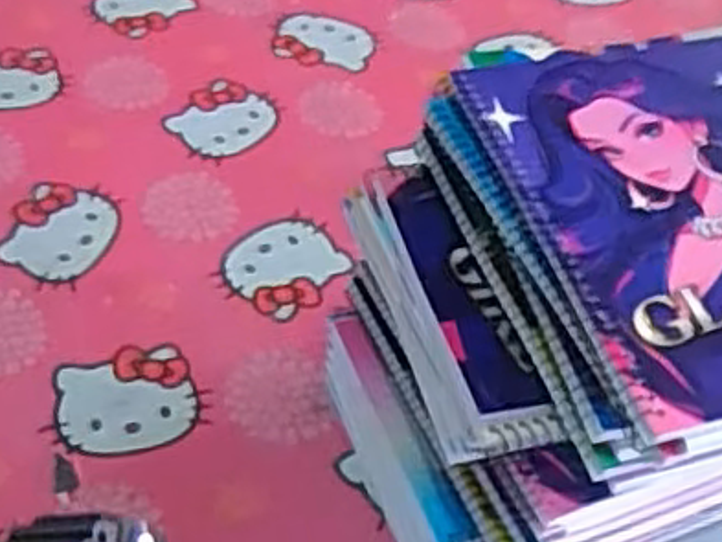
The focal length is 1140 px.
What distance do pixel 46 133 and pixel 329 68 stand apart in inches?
8.87

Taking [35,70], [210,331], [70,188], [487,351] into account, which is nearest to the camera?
[487,351]

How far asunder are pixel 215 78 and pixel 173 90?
3.6 cm

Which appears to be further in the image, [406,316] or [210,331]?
[210,331]

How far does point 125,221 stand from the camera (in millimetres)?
756

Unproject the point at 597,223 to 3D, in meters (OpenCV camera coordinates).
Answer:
(0.094, -0.019, 0.451)

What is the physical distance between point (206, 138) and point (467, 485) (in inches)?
14.50

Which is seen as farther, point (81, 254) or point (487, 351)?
point (81, 254)

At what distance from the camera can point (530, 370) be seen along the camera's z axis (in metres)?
0.468

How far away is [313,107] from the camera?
0.867 m

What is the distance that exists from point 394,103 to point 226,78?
0.129m

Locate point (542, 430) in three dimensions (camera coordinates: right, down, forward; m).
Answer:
(0.073, 0.064, 0.459)

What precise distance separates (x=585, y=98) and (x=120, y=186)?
1.233 ft

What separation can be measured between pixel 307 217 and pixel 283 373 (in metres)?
0.135

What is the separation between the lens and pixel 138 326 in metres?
0.690

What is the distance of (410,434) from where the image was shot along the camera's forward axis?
0.581 metres

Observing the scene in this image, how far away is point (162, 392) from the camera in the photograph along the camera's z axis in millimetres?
662

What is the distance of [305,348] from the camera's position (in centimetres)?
68.7

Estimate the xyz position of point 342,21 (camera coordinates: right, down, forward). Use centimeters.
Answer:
(-1.5, -20.6, 93.4)

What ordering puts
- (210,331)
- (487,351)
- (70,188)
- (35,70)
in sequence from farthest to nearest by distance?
(35,70) > (70,188) > (210,331) > (487,351)

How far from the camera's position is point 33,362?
2.179ft

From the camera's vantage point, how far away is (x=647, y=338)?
16.43 inches

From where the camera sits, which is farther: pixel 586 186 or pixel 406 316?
pixel 406 316
